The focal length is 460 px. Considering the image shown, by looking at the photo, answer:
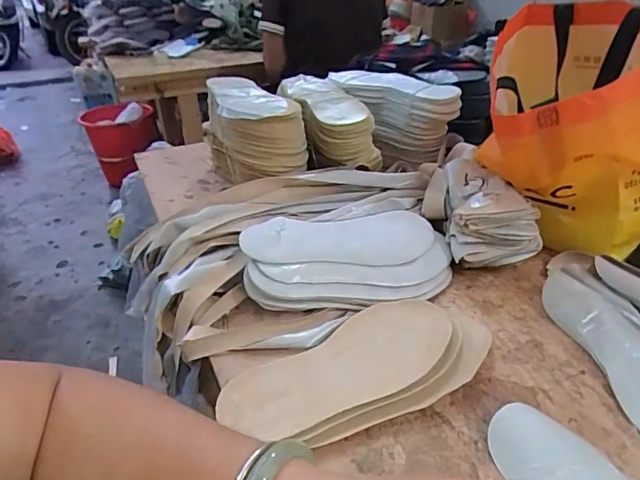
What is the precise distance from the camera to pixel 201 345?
0.471 metres

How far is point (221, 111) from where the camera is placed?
64.8 centimetres

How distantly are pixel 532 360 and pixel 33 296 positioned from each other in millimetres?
1839

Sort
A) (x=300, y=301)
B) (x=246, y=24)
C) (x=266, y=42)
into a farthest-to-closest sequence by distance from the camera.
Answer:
(x=246, y=24) → (x=266, y=42) → (x=300, y=301)

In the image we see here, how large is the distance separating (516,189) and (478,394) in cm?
28.4

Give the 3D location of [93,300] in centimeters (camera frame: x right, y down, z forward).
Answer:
(-80.8, 21.7, 168.5)

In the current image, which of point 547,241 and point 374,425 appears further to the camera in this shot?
point 547,241

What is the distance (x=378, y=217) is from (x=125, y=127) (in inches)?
79.91

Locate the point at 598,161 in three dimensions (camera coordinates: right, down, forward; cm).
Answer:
(30.5, -8.6, 49.3)

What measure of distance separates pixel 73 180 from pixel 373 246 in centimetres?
248.7

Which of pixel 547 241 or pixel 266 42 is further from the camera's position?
pixel 266 42

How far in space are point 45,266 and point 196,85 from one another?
956 mm

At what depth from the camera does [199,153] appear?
2.910 feet

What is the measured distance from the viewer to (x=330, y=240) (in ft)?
1.773

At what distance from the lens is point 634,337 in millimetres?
441

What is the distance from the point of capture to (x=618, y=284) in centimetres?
50.3

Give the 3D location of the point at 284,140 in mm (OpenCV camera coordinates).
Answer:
(-49, -139, 644)

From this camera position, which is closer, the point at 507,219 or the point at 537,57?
the point at 507,219

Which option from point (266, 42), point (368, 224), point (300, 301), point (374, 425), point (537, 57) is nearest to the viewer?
point (374, 425)

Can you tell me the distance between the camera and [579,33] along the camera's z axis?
1.980 feet

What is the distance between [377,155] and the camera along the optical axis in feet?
2.358

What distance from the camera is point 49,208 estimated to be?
7.800 ft

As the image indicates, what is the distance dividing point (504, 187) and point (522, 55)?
0.691 feet
